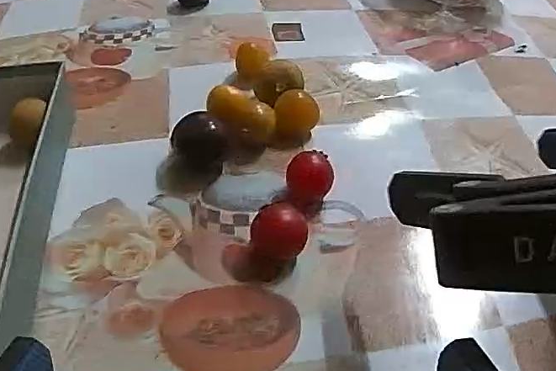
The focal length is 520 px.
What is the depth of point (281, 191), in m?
0.24
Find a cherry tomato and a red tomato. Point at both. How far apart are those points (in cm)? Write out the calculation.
Cherry tomato: at (311, 168), depth ≈ 22.2 cm
Red tomato: at (278, 233), depth ≈ 20.1 cm
Offset across the image ≈ 3.1 cm
Depth offset = 22.2 - 20.1 = 2.1 cm
Distance = sqrt(offset across the image^2 + depth offset^2) = sqrt(3.1^2 + 2.1^2) = 3.7 cm
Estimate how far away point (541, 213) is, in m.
0.10
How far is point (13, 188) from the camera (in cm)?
23.3
